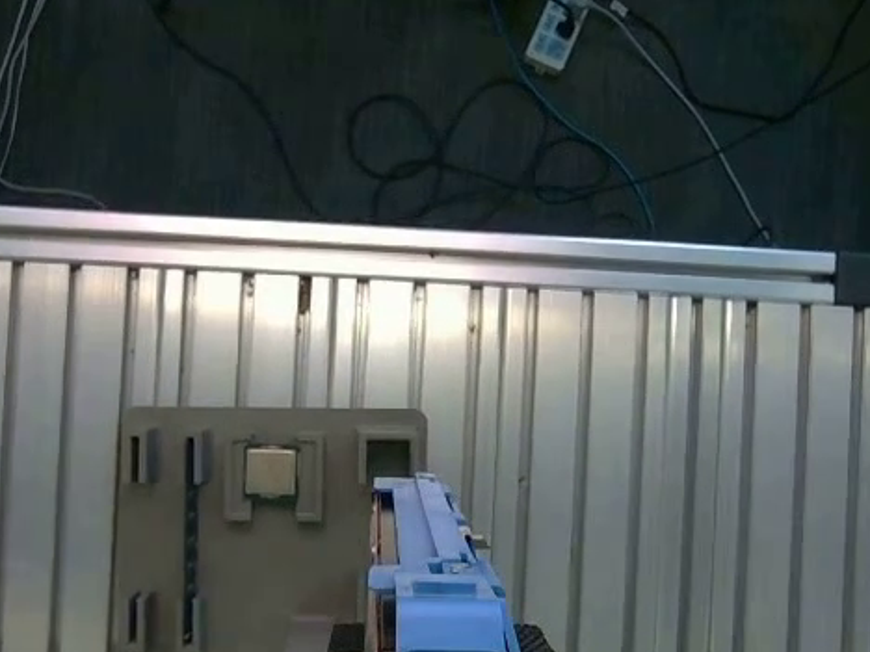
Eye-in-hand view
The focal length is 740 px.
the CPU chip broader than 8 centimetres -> No.
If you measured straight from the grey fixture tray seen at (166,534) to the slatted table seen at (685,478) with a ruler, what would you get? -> 36.4 centimetres.
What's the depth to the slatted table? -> 52.3 centimetres.
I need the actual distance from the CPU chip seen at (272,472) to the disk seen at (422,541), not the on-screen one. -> 32.2 centimetres.
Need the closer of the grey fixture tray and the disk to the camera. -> The disk.
